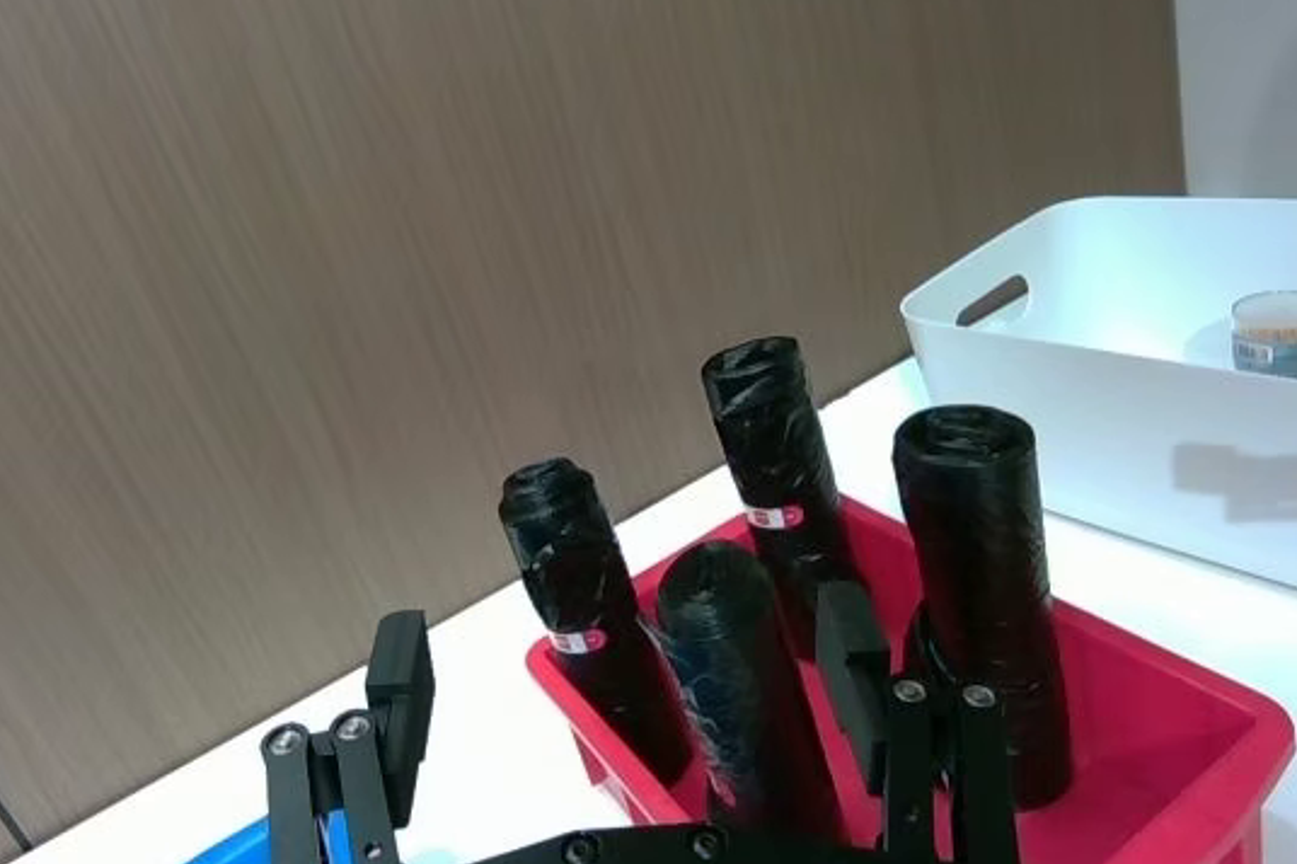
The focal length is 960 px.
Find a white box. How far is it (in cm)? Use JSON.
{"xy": [1169, 448], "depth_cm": 44.1}
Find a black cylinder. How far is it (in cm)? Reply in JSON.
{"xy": [964, 461], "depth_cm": 32.0}
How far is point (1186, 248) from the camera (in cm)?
58.7
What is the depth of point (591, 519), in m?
0.390
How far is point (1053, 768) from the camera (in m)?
0.362
